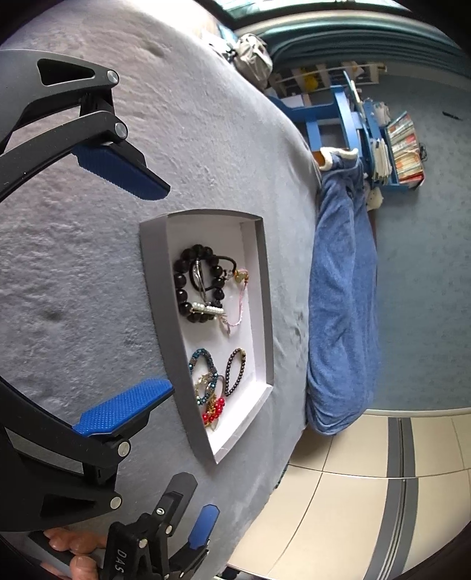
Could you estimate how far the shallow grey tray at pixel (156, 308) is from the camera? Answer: It's roughly 182 mm from the lens.
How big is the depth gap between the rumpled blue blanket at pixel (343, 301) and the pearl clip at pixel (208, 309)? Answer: That's about 660 mm.
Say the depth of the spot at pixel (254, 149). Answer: Close to 360 mm.
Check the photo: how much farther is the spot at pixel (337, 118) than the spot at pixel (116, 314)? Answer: Something like 1129 mm.
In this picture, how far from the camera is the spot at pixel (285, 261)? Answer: 519 mm.
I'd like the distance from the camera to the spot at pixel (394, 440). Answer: The spot at pixel (394, 440) sits about 1126 mm away.
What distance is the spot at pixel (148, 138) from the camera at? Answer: I'd estimate 166 mm.
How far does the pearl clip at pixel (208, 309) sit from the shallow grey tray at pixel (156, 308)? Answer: Straight line: 67 mm.
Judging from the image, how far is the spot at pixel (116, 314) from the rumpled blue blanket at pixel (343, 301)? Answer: About 940 mm apart.
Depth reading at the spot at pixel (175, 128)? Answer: Its depth is about 193 mm.
